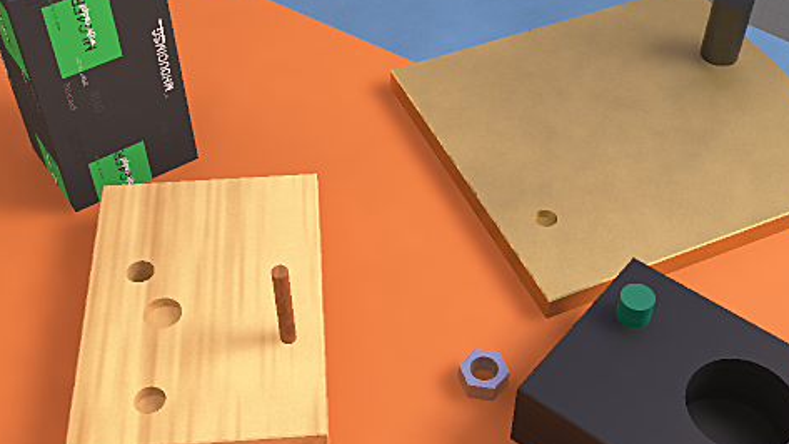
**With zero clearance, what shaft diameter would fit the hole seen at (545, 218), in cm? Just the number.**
0.7

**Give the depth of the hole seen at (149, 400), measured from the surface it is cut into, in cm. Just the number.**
0.4

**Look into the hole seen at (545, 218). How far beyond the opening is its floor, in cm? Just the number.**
0.3

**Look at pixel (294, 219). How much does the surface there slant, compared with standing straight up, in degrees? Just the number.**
90

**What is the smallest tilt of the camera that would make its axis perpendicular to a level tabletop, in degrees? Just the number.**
43

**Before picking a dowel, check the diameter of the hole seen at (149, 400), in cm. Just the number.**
0.9

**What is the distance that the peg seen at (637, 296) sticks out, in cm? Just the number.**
0.8

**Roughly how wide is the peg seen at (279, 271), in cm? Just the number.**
0.5

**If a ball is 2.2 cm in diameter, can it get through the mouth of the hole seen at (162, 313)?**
no

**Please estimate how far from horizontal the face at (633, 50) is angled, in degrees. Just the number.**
0

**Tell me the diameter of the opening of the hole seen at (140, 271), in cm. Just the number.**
0.9

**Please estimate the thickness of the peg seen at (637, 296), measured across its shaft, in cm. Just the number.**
1.0

